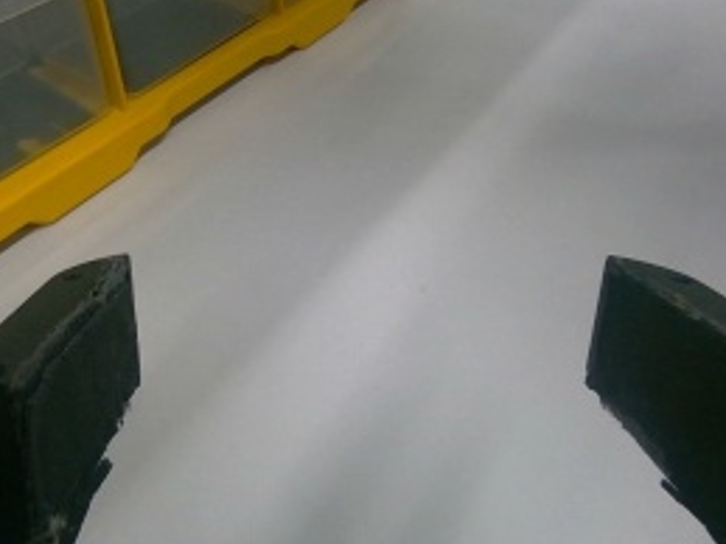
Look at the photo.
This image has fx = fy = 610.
Guess how far the spot at (587, 217) is from the lens. Round it. Answer: approximately 30 cm
Find how much deeper the spot at (169, 413) is than the spot at (49, 427) in this image. Round it. Answer: approximately 15 cm
Tell me how far into the scene the spot at (651, 35) sits, measured from the camera. Round it. Answer: approximately 42 cm
What distance separates the spot at (494, 469) from the camera? Round it. Answer: approximately 22 cm
Measure how far the spot at (651, 35) and the spot at (49, 427) are from each other. Round it. Answer: approximately 46 cm
Where along the depth axis is the spot at (371, 497), counting from the camera? Round it. Answer: approximately 21 cm
